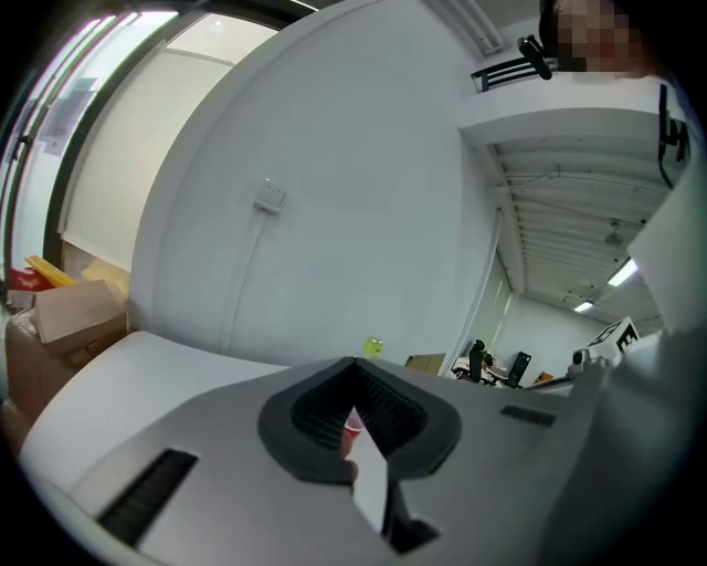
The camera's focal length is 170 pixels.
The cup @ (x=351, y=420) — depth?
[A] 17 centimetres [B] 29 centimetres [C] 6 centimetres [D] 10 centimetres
B
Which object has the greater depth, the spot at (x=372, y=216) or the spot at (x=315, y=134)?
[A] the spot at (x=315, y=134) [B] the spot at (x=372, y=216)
B
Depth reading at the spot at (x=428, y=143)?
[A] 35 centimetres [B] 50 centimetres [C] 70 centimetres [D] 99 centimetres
C
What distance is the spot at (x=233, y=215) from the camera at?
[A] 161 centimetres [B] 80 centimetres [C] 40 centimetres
C
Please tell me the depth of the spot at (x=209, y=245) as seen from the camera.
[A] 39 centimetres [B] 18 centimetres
A
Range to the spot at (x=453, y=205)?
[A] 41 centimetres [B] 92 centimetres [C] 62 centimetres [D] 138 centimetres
B
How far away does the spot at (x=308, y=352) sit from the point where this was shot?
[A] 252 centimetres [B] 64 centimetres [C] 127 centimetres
B
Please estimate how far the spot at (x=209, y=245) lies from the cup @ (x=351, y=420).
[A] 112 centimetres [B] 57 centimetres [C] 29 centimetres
B
